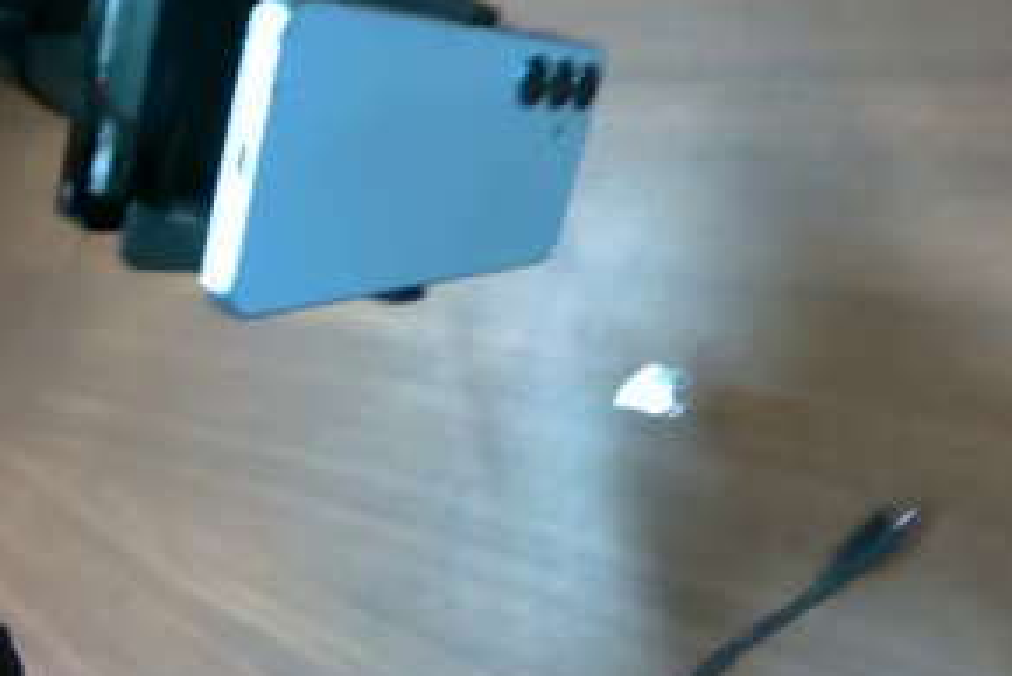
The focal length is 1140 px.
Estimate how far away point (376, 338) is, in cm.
56.4
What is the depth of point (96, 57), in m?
0.302
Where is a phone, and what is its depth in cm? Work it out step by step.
Position in the image: (411, 117)
Edge pixels: (380, 292), (429, 20)
Apparent span = √((429 − 380)² + (292 − 20)²) = 276 px
Physical span ≈ 6.6 cm
Distance from the camera = focal length × physical span / apparent span = 1140 × 6.6 / 276 = 27.3 cm
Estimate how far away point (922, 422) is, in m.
0.395
